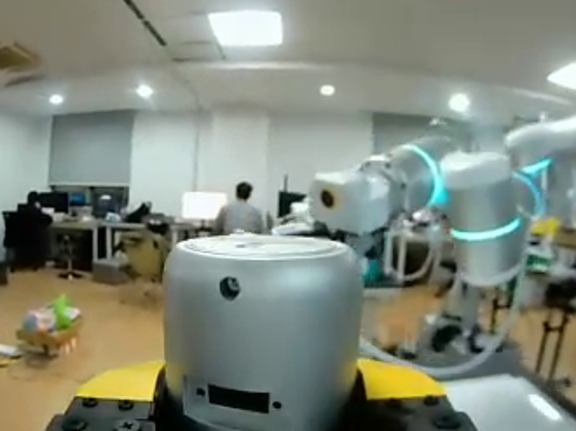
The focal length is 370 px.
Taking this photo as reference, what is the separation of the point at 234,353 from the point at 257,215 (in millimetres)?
3910

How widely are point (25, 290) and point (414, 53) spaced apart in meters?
4.905

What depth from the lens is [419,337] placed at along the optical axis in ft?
7.607

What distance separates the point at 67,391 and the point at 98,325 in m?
1.172

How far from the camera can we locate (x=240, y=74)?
390.8cm

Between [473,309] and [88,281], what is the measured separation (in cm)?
421.2

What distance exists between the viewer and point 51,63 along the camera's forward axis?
328.9cm

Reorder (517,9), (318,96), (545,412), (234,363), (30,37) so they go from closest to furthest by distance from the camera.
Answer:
(234,363) < (545,412) < (517,9) < (30,37) < (318,96)

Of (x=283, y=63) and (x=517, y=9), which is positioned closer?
(x=517, y=9)

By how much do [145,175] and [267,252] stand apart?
5.274 m

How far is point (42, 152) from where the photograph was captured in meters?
4.941

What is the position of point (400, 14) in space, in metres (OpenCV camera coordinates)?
(0.949, -1.639, 2.626)

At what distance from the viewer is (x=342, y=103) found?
16.041 feet

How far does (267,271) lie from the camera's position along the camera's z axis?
0.245 feet

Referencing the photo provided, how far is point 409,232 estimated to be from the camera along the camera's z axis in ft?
14.553

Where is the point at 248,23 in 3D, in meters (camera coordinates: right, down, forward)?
(-0.317, -1.623, 2.819)

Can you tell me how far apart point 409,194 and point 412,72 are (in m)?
3.913

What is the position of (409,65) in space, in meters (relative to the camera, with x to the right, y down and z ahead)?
(1.340, -1.621, 3.649)

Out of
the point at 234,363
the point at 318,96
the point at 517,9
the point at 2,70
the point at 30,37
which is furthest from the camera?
the point at 318,96

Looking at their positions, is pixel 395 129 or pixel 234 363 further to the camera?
pixel 395 129

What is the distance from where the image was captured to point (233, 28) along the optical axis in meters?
2.905

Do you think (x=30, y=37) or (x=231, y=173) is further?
(x=231, y=173)

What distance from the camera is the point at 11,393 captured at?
142.6 cm
